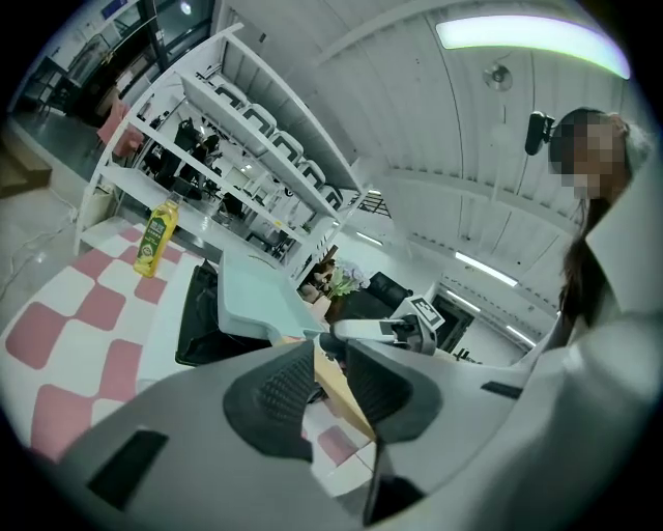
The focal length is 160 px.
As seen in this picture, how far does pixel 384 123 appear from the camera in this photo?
1.59 meters

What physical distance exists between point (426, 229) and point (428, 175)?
1598mm

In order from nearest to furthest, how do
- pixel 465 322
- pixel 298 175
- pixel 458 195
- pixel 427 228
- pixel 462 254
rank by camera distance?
pixel 298 175 → pixel 458 195 → pixel 462 254 → pixel 427 228 → pixel 465 322

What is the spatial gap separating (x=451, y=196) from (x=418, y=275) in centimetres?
290.1

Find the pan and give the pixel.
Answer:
[255,295]

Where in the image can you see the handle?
(337, 390)

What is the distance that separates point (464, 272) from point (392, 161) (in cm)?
321.3

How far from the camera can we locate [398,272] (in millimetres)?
4632

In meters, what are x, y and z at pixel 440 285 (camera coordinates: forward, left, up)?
(4.771, -3.768, -0.694)

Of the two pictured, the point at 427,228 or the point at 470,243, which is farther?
the point at 427,228

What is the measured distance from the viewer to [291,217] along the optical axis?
4459 millimetres

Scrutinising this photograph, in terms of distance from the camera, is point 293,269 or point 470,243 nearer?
point 293,269

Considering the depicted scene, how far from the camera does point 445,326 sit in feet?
15.51

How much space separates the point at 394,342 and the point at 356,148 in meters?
2.77

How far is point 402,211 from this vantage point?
313.1 centimetres

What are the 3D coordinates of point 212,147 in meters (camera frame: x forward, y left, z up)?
(1.805, 1.931, 1.915)

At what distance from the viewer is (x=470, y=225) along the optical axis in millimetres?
2052

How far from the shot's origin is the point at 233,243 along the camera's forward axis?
1194mm

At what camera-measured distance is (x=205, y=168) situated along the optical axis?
74.8cm
